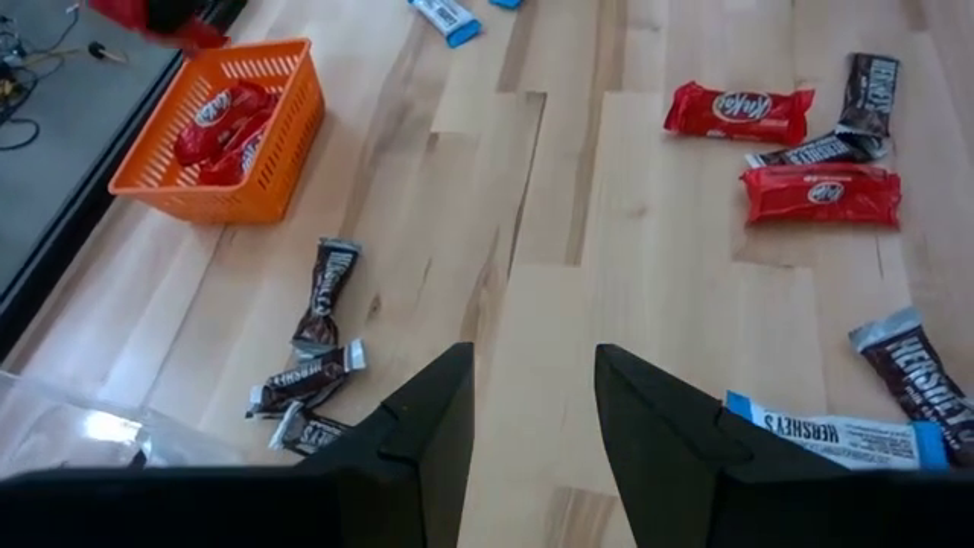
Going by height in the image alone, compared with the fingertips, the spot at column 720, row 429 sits lower.
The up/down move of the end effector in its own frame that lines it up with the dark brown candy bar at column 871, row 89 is 63 millimetres up.
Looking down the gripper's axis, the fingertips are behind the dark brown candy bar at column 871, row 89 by 251 millimetres.
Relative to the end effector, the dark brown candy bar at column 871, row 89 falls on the right.
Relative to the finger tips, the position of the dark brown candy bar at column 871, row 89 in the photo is higher.
